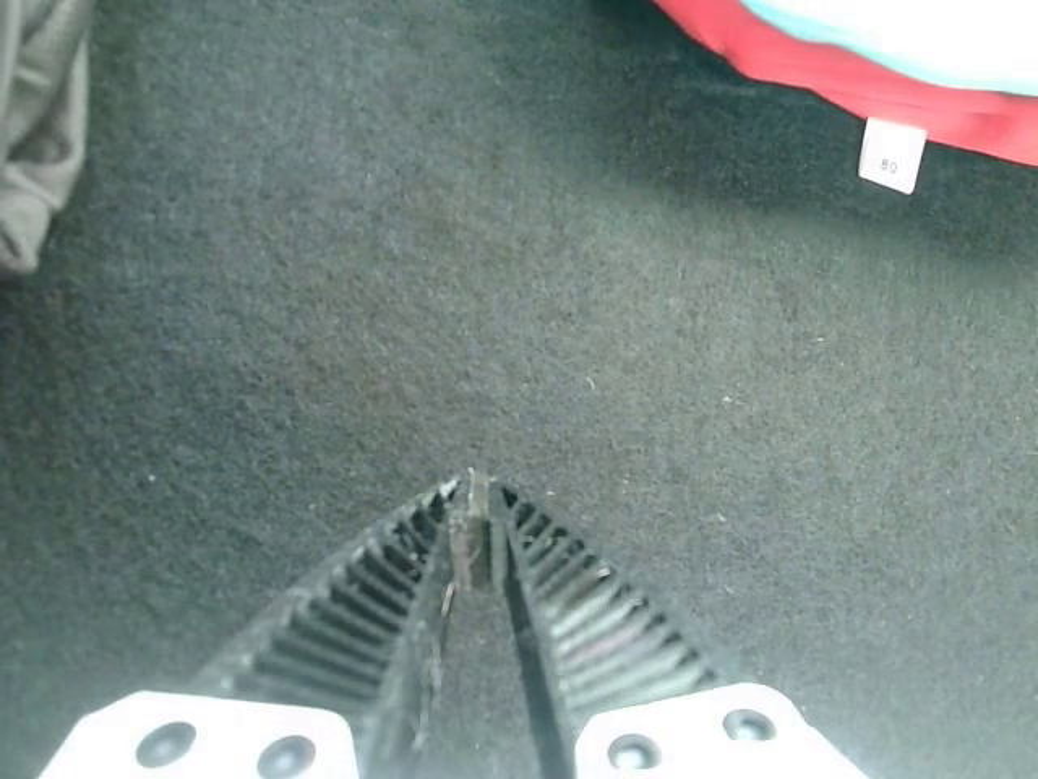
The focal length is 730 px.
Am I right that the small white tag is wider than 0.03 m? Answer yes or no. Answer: No.
